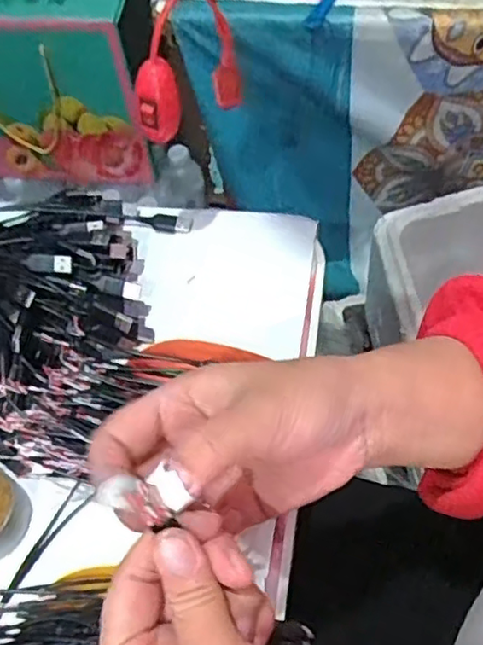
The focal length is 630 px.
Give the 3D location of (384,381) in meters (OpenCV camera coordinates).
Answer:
(0.066, 0.028, 0.289)

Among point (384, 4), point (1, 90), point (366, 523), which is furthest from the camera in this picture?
point (1, 90)

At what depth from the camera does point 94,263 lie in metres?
0.510

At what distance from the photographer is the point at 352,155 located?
0.842 metres

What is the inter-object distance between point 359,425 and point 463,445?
73 mm

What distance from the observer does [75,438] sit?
1.325 feet

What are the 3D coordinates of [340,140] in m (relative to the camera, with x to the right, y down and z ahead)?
(0.121, -0.208, 0.816)

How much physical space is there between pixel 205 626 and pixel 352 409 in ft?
0.373

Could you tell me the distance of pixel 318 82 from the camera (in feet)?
2.430

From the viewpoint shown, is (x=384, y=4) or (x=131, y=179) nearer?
(x=384, y=4)

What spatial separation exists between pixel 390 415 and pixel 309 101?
55.4 centimetres

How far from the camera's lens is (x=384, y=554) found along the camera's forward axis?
428 millimetres

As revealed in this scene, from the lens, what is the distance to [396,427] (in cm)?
29.3

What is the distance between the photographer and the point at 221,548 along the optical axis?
0.232 metres

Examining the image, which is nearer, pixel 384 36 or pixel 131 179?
pixel 384 36

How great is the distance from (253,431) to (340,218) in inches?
28.46

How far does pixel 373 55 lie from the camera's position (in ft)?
2.312

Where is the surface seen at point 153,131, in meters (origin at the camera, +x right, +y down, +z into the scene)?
(-0.062, -0.128, 0.489)

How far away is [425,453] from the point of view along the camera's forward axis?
0.310 metres

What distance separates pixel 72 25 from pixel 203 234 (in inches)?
15.14

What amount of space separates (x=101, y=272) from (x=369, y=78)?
0.391 metres

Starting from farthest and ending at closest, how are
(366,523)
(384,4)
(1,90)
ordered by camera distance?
1. (1,90)
2. (384,4)
3. (366,523)
